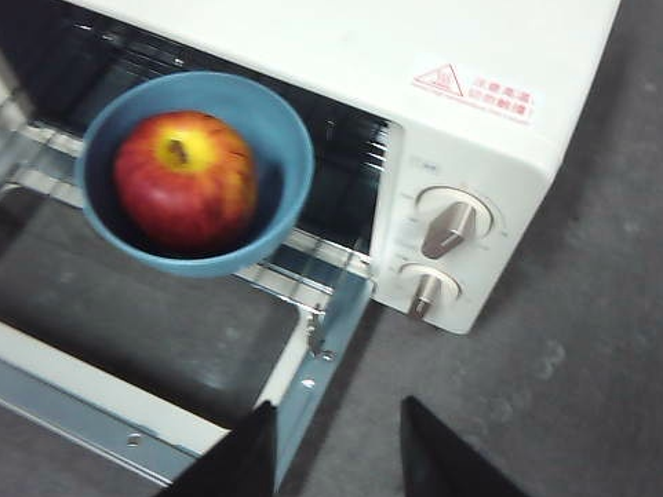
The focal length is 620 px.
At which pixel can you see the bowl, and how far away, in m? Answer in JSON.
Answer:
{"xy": [277, 150], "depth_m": 0.359}

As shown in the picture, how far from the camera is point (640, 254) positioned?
458 mm

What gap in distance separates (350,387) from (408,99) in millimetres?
216

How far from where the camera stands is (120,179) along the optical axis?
32.0cm

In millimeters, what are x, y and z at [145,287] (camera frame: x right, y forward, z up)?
(-131, 437, -27)

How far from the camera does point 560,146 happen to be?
24.6 centimetres

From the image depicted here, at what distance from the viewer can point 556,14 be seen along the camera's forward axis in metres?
0.280

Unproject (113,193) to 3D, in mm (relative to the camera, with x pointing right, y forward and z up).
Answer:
(-114, 330, 29)

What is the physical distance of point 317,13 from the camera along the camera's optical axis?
276mm

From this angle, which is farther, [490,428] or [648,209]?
[648,209]

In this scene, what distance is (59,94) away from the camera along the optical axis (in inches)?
17.55

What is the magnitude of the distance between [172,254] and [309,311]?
9.7cm

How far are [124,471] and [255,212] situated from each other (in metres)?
0.179

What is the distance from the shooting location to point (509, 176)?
0.252 meters

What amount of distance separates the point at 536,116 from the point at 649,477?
10.21 inches

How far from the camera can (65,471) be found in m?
0.377

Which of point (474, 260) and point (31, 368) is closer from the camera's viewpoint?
point (474, 260)

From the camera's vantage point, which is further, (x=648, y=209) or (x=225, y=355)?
(x=648, y=209)

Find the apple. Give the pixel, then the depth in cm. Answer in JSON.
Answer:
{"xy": [186, 179], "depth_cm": 30.9}
